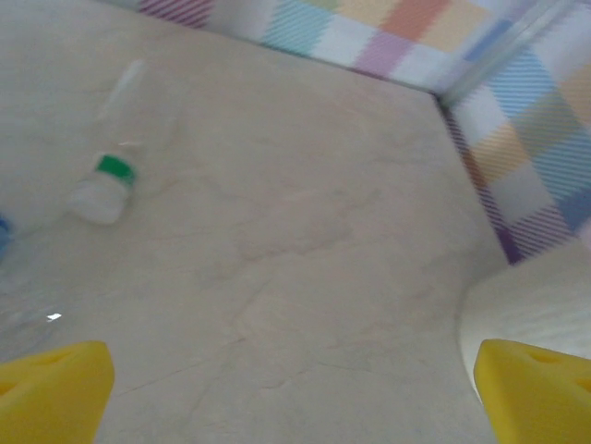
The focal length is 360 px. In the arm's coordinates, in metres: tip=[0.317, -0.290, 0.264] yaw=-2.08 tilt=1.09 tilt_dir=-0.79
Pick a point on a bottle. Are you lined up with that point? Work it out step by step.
Bottle: pixel (114, 168)
Where the gripper would land if lowered vertically: (140, 422)
Offset right in the image ~ -0.068 m
Offset up in the image ~ 0.182 m
Image right, in the arm's axes = (cos(yaw), sin(yaw)) = (cos(-2.08), sin(-2.08)) = (-0.487, -0.873)
Image up, in the arm's axes = (-sin(yaw), cos(yaw)) = (0.873, -0.487)
Move = offset right * image right + offset up * image up = -0.068 * (-0.487, -0.873) + 0.182 * (0.873, -0.487) = (0.192, -0.029) m
Target = tip + move = (0.317, -0.290) + (0.192, -0.029) = (0.509, -0.319) m
Length of the move = sqrt(0.192**2 + (-0.029)**2) = 0.194 m
Lined up (within 0.02 m)? 0.194 >= 0.02, so no
